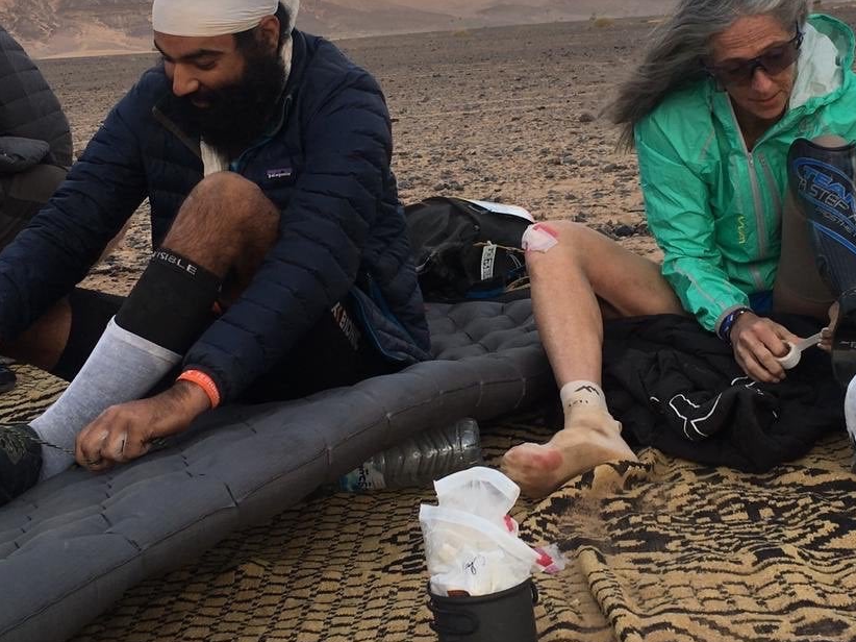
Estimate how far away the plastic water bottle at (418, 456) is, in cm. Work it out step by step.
Edges: (339, 490), (479, 431)
Actual span ≈ 39.5 cm
Span in the image = sqrt((479 - 339)^2 + (490 - 431)^2) = 152 px
Focal length ≈ 1250 px
Depth = focal length * actual span / span in the image = 1250 * 39.5 / 152 = 324.8 cm
